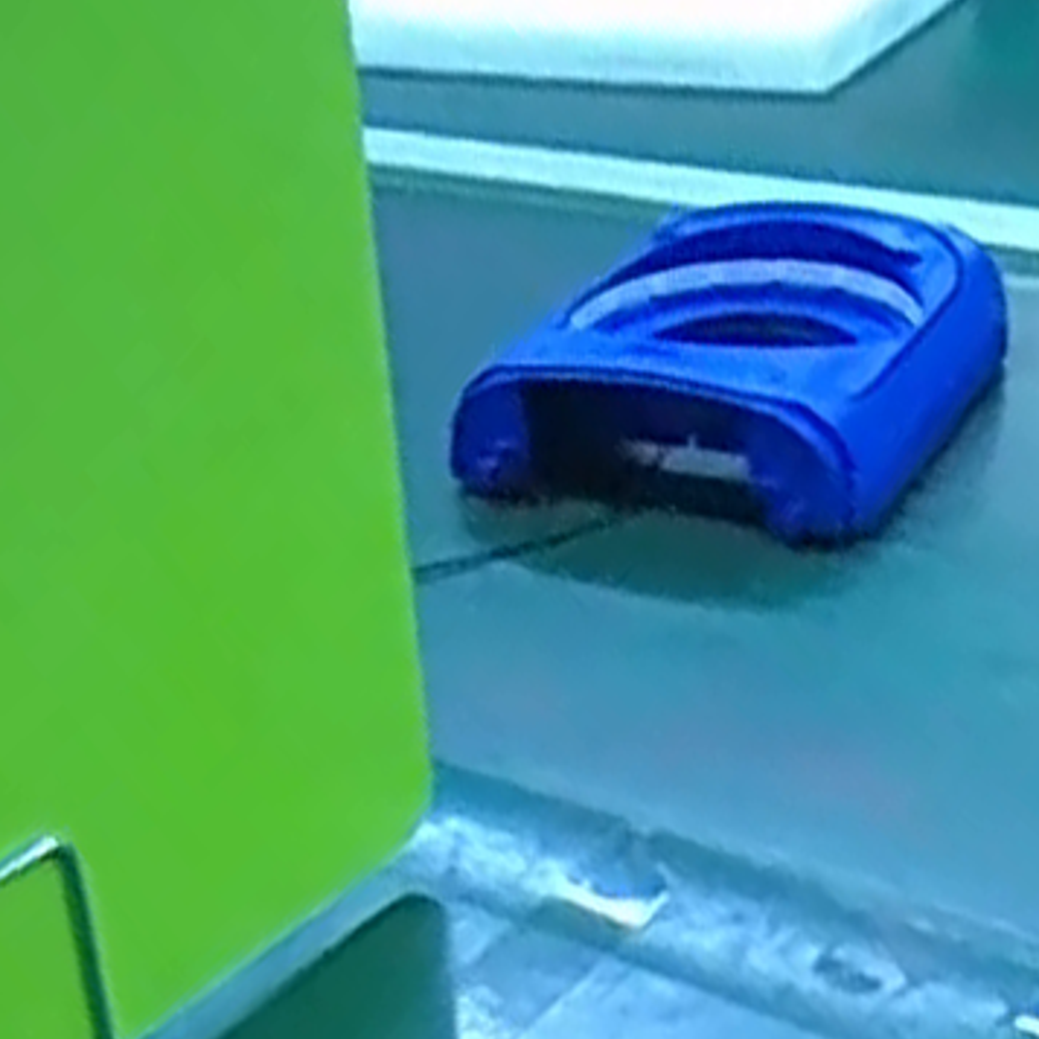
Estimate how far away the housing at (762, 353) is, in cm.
87.1
